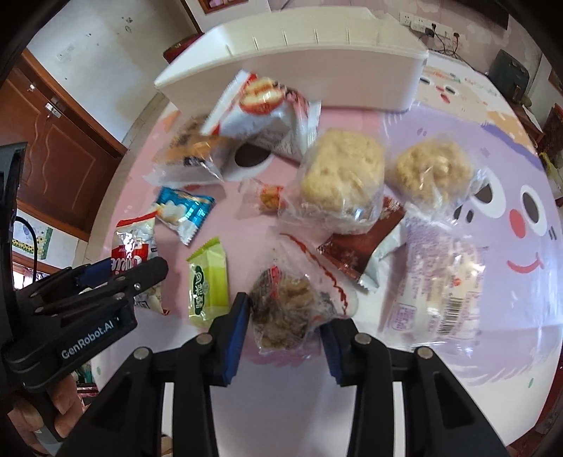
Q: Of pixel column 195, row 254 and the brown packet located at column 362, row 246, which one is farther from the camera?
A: pixel column 195, row 254
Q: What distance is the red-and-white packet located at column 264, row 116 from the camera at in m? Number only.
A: 0.147
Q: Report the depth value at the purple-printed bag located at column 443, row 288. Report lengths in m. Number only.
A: 0.102
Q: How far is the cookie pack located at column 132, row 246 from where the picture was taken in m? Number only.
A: 0.133
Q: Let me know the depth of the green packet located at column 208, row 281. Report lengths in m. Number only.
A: 0.149
